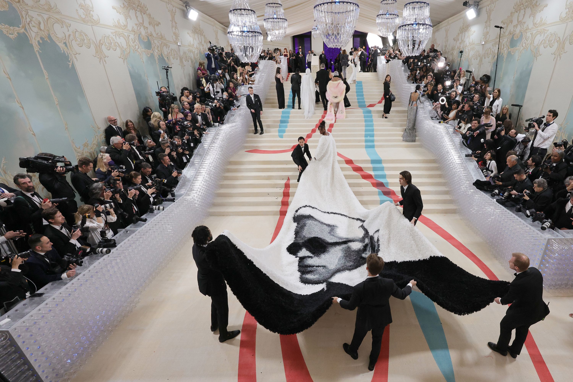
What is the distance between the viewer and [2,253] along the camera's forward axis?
118 inches

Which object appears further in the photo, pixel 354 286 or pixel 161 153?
pixel 161 153

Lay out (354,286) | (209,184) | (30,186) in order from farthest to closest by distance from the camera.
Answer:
(209,184) → (30,186) → (354,286)

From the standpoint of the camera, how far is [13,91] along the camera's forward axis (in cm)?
412

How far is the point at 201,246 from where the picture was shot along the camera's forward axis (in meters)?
2.54

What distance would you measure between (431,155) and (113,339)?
6658mm

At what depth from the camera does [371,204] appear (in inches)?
221

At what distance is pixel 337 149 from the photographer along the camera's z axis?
725cm

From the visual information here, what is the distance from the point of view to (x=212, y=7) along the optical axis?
10.8 meters

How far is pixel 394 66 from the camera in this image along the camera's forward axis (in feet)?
33.3

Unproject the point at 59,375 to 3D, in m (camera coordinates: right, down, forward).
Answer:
(-1.95, 1.59, 2.46)

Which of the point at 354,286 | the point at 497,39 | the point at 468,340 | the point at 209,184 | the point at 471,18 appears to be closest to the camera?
the point at 354,286

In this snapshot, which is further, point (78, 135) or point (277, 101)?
point (277, 101)

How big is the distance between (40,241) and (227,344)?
2016mm

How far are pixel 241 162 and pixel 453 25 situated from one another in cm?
1089

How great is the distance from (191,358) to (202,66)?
33.4 ft

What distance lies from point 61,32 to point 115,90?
53.8 inches

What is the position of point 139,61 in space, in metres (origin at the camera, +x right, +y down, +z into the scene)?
(-3.66, -3.23, 7.13)

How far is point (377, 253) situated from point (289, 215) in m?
1.45

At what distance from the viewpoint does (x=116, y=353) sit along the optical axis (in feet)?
9.12

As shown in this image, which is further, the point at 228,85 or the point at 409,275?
the point at 228,85

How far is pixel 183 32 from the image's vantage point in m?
9.66

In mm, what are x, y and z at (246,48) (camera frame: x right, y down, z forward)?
(-838, -2987, 5992)
